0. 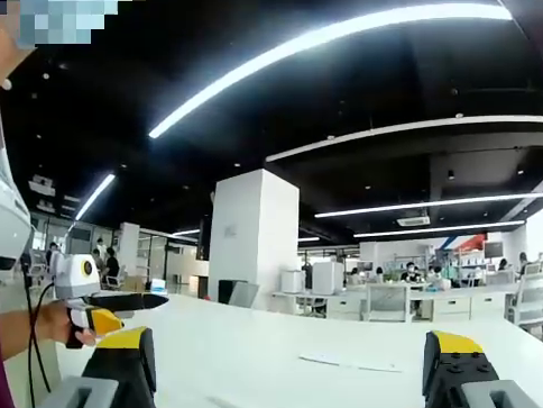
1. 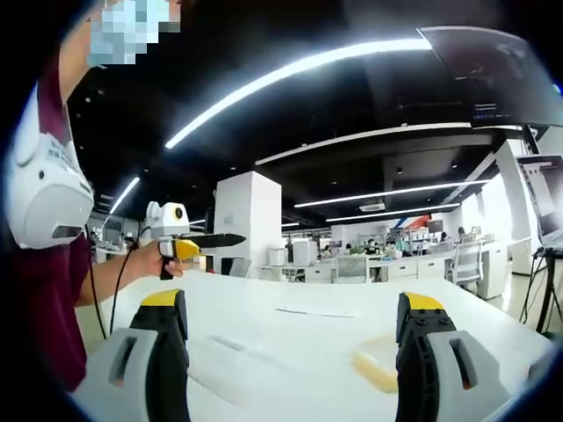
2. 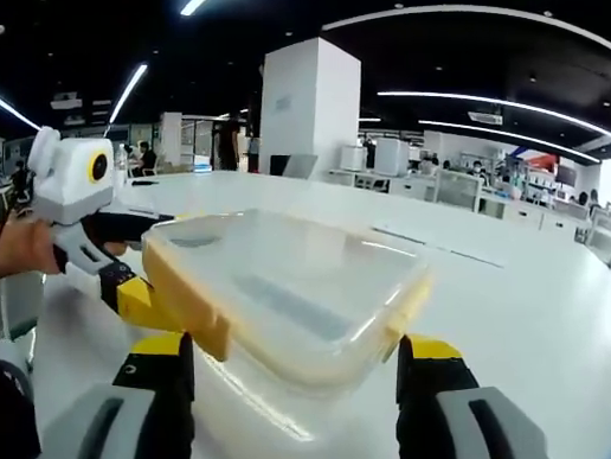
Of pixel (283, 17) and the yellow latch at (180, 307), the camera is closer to the yellow latch at (180, 307).
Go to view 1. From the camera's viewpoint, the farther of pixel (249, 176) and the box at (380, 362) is pixel (249, 176).
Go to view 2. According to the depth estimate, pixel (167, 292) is 13 centimeters from the camera.
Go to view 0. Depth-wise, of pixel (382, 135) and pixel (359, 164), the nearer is pixel (382, 135).
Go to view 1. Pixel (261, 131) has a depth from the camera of 282 centimeters.
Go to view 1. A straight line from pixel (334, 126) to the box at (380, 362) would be 303 centimeters long.
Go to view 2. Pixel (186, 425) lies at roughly 6 centimeters from the camera.
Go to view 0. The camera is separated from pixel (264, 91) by 253 centimeters.
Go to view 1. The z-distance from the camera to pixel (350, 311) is 56 centimeters.
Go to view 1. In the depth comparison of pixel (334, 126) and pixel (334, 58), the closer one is pixel (334, 58).
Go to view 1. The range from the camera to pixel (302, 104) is 229 centimeters.
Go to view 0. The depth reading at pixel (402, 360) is 45 centimeters.
